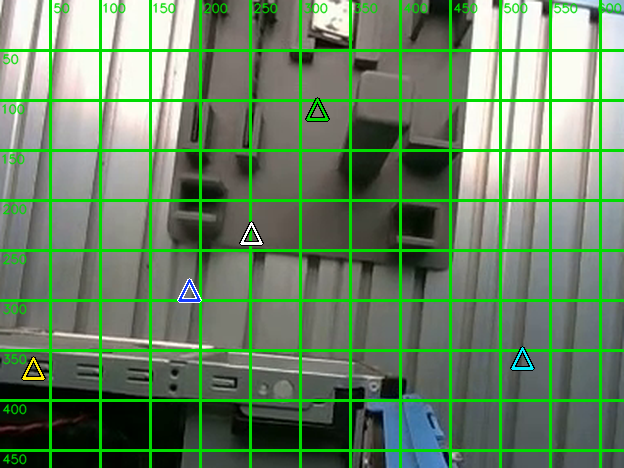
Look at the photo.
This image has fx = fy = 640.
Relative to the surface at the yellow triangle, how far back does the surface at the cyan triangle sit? Approximately 17 cm
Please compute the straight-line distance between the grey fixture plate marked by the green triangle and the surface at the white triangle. Approximately 10 cm
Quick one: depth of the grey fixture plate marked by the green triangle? Approximately 48 cm
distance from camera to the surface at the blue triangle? Approximately 47 cm
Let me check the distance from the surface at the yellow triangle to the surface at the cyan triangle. Approximately 33 cm
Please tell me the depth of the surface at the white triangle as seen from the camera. Approximately 47 cm
